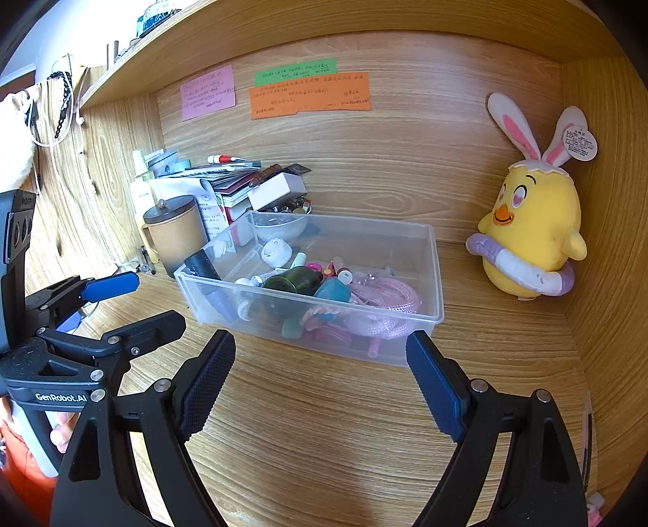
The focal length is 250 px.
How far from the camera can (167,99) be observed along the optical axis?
0.384 meters

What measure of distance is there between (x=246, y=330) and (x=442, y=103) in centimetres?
39.9

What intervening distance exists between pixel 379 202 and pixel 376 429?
33.5 cm

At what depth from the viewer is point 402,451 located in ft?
0.482

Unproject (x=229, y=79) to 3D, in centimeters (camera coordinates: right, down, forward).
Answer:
(-16.5, -34.6, 33.8)

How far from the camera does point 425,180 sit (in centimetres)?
35.0

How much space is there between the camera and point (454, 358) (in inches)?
8.36

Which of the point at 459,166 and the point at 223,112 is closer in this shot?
the point at 459,166

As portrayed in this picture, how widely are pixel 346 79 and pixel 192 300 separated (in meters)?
0.372

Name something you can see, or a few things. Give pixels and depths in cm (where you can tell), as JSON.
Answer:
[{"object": "brown lidded mug", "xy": [176, 231], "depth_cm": 31.4}, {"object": "yellow chick plush", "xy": [531, 239], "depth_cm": 19.7}, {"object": "dark green jar", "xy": [296, 281], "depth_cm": 22.6}, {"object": "clear plastic bin", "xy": [435, 284]}, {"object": "pink cord", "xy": [385, 300]}]

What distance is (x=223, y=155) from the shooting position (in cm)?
42.7

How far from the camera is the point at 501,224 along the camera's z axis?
0.783 ft

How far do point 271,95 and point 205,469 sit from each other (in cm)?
49.9

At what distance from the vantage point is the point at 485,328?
0.234m

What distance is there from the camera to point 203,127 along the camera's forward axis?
0.412m

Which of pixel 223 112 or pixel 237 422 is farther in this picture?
pixel 223 112

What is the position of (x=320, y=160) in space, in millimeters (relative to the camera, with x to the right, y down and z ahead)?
(0, -180, 390)

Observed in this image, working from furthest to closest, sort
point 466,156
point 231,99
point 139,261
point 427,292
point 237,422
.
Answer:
point 139,261 → point 231,99 → point 466,156 → point 427,292 → point 237,422
